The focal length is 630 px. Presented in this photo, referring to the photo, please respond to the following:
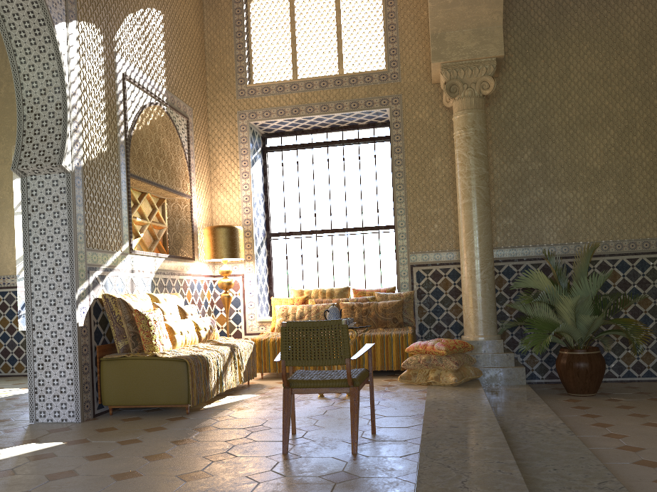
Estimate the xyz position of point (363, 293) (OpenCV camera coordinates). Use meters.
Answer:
(0.66, 0.90, 11.95)

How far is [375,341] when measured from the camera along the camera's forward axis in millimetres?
10690

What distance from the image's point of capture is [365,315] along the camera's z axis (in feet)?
37.0

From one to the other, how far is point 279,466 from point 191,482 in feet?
2.49

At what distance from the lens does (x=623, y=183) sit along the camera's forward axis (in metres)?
11.5

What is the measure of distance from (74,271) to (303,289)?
5213mm

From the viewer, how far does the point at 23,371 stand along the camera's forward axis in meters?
13.3

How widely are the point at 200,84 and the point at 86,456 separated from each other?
8537 millimetres

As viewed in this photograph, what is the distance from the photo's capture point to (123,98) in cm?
939

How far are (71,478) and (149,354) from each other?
9.58 feet

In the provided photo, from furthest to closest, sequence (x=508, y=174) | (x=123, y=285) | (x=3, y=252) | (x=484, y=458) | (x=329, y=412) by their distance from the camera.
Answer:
(x=3, y=252), (x=508, y=174), (x=123, y=285), (x=329, y=412), (x=484, y=458)

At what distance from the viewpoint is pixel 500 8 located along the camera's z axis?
35.3 feet

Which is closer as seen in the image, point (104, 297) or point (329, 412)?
point (329, 412)

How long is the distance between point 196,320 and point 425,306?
4466mm

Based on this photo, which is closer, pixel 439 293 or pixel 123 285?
pixel 123 285

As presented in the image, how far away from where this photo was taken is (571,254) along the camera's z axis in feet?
37.8

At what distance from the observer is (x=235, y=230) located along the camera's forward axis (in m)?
11.6

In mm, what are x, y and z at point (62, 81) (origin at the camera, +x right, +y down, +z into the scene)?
(-3274, -2026, 7867)

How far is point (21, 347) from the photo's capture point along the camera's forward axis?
43.6 feet

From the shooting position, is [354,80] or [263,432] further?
[354,80]

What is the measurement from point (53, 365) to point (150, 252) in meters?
2.62

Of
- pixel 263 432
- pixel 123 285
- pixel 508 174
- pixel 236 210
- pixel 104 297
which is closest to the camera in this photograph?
pixel 263 432

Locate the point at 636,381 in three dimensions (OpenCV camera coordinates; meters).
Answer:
(5.48, 2.42, 11.17)
